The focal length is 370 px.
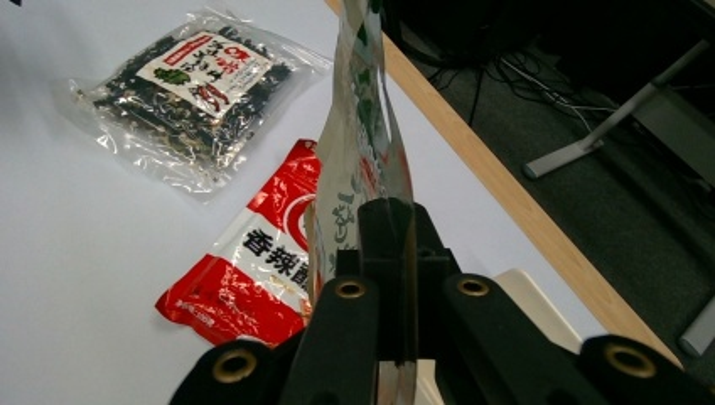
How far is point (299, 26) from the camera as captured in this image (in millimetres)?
536

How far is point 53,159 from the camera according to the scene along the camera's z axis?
1.132 ft

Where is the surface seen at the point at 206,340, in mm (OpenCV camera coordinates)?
(-124, 113, 300)

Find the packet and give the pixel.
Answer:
[363, 134]

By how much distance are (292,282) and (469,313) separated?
28.5 cm

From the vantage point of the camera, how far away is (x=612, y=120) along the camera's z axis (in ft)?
4.717

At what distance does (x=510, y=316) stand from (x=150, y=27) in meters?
0.548

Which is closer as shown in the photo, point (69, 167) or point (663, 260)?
point (69, 167)

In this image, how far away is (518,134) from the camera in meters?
1.595

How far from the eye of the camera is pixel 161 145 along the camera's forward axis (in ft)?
1.210

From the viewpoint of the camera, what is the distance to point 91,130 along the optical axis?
14.46 inches

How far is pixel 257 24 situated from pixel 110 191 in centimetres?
31.0

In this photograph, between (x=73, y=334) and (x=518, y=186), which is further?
(x=518, y=186)

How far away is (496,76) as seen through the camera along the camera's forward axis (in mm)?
1768

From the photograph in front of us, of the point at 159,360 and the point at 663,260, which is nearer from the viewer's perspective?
the point at 159,360

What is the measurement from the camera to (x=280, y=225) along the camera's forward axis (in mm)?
363

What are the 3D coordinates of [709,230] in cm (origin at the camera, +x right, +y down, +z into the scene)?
(151.6, 12.0, 157.0)

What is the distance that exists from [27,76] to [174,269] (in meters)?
0.272
